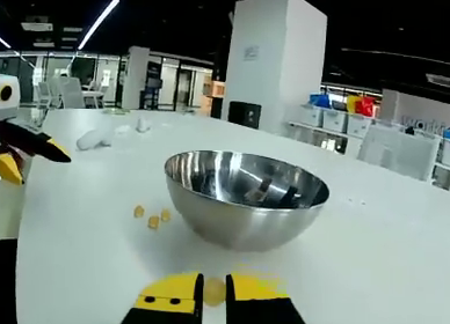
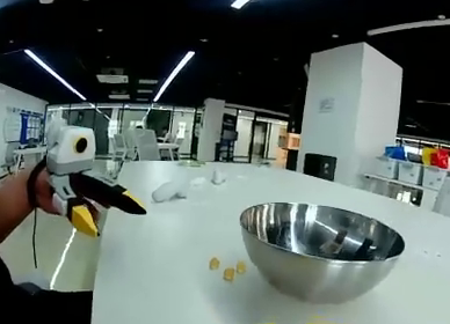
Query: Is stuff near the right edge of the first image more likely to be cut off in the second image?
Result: yes
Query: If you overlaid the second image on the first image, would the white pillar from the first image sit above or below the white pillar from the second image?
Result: above
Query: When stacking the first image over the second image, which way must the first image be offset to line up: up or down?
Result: down
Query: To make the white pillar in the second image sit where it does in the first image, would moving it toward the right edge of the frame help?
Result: no
